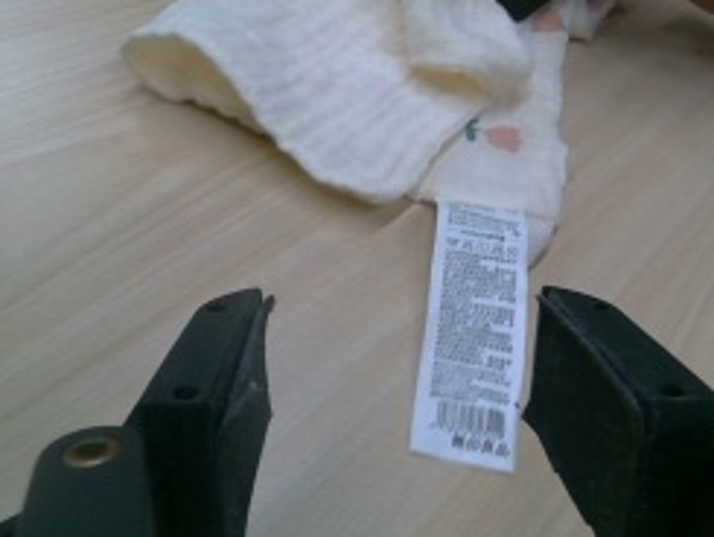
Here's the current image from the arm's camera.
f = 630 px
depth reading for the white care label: 190 millimeters
